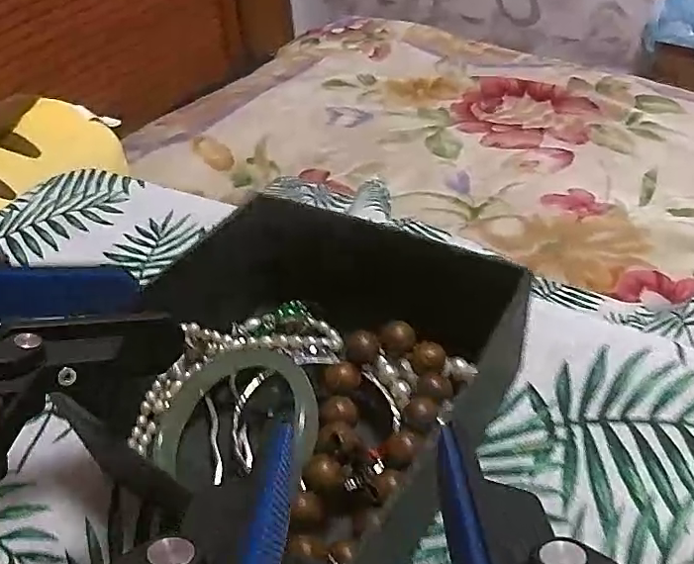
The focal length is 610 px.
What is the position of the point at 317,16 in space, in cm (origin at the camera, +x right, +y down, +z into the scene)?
(-12.2, -104.2, 223.5)

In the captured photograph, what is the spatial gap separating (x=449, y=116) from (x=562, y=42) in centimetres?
107.0

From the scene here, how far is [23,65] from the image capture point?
34.02 inches

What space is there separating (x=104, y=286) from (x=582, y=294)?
23.31 inches

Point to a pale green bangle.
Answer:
[237, 384]

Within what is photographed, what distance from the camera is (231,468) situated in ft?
0.73

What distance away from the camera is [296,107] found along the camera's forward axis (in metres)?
1.07

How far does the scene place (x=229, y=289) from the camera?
0.27 m

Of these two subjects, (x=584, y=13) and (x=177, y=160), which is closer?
(x=177, y=160)

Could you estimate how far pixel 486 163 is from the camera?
0.92 m

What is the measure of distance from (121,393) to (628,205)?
2.572 ft

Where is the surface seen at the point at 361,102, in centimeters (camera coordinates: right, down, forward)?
(2.6, -33.5, 110.5)

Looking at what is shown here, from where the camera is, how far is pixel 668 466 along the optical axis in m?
0.20

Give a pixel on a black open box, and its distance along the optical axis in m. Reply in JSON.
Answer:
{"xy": [350, 240], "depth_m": 0.247}

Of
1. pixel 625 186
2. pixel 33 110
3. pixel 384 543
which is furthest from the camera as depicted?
pixel 625 186

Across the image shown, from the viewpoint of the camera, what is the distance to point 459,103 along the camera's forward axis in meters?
1.10

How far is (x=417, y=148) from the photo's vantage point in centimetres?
97.6

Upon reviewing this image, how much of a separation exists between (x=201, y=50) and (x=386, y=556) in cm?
125.6

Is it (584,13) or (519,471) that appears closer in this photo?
(519,471)
